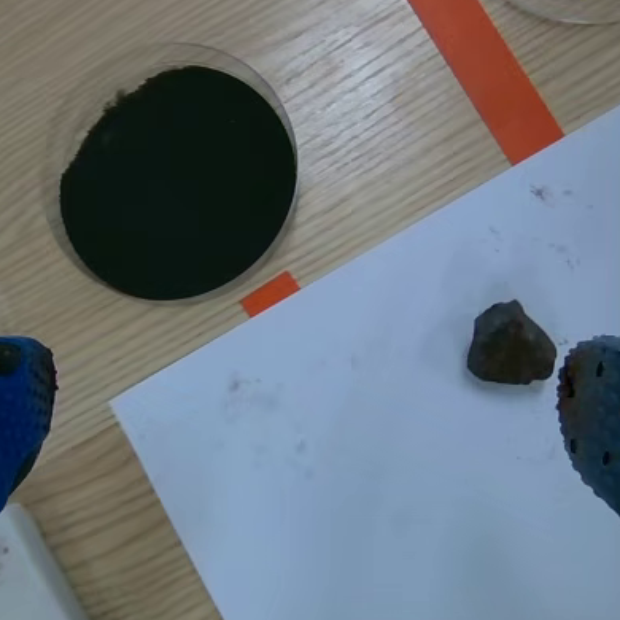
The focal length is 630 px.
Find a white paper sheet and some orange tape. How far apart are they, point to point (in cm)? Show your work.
White paper sheet: pixel (414, 568), depth ≈ 20.4 cm
Orange tape: pixel (460, 27), depth ≈ 21.1 cm
Offset in the image plane ≈ 18.3 cm
Depth offset = 21.1 - 20.4 = 0.7 cm
Distance = sqrt(offset in the image plane^2 + depth offset^2) = sqrt(18.3^2 + 0.7^2) = 18.3 cm
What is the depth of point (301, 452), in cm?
21.0
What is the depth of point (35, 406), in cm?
10.4
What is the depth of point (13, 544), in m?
0.204
